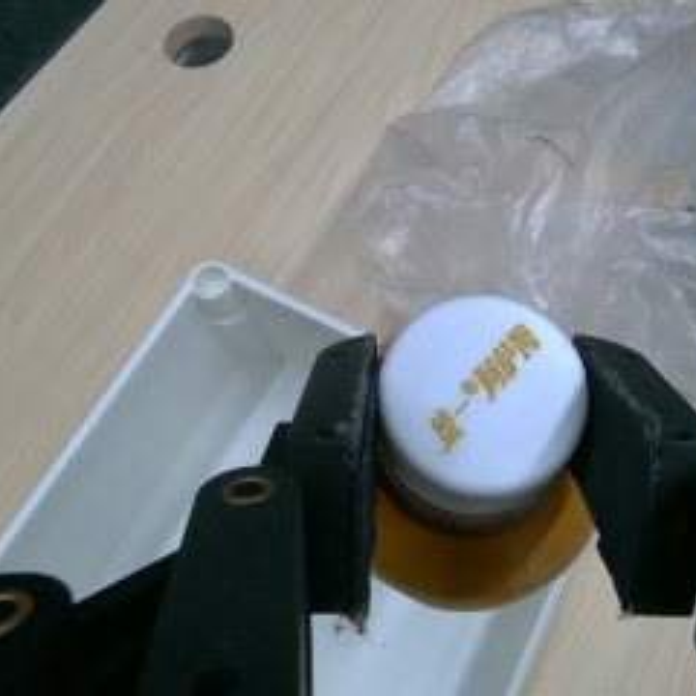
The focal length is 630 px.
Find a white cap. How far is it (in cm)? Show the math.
Pixel: (482, 384)
Opposite edges: (484, 297), (484, 514)
Size in pixels = 514 - 297 = 217 px
Real size ≈ 3.3 cm
Depth = focal length · real size / size in pixels = 630 · 3.3 / 217 = 9.6 cm
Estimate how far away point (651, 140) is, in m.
0.315
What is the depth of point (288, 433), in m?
0.077
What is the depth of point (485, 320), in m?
0.096
